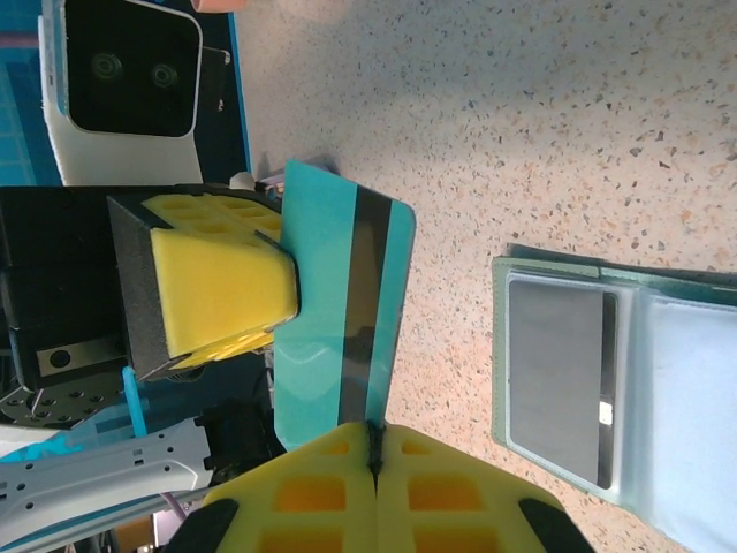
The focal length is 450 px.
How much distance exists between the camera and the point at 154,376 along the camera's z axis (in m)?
0.135

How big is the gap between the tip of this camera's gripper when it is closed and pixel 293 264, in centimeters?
4.9

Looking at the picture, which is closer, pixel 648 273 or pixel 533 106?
pixel 648 273

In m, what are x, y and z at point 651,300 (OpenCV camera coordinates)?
(0.102, 0.007, 0.163)

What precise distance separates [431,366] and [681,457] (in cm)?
17.6

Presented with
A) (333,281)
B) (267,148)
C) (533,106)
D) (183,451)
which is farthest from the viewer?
(267,148)

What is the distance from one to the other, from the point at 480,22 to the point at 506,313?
14.6cm

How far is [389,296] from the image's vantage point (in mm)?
79

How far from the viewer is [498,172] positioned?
0.231 m

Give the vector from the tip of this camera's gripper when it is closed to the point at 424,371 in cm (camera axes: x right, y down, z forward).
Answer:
(3.8, 3.2, 23.9)

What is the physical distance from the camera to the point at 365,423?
0.091 metres

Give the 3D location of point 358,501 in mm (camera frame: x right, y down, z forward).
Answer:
(-2, 30, 61)

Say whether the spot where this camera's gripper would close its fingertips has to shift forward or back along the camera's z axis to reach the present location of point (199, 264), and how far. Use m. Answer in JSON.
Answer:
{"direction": "forward", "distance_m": 0.020}

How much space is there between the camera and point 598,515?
0.209 meters

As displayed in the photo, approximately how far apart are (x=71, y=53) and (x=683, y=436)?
0.239 metres

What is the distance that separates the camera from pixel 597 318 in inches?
7.16

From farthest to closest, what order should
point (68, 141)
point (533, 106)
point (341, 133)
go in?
point (341, 133), point (533, 106), point (68, 141)

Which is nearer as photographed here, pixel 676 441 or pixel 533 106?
pixel 676 441

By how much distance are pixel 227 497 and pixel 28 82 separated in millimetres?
774

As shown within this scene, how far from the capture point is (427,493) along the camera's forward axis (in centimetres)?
6.8

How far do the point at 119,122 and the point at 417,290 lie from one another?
0.214 m

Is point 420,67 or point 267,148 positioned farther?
point 267,148

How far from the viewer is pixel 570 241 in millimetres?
198

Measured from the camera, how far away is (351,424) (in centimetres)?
8.9

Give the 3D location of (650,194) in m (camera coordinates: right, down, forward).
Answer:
(0.103, -0.032, 0.164)

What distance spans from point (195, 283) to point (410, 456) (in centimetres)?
7.0

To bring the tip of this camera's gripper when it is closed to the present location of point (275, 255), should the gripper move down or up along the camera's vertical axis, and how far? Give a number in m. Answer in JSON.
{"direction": "up", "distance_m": 0.041}
